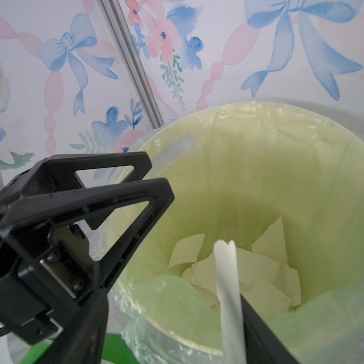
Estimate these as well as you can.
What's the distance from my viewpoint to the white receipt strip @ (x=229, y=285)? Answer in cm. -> 9 cm.
